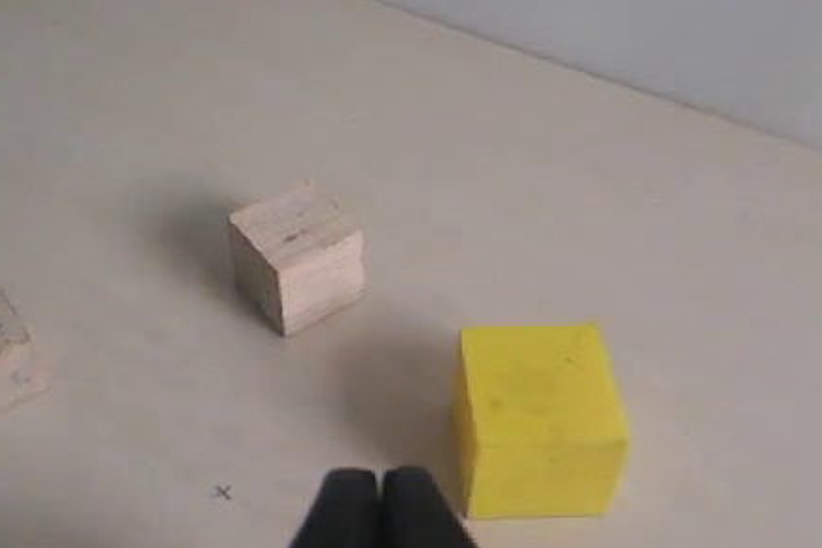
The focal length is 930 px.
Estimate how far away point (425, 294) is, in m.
0.497
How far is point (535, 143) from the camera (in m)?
0.585
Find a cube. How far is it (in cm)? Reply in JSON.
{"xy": [542, 427], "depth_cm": 37.2}
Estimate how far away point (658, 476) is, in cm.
42.4
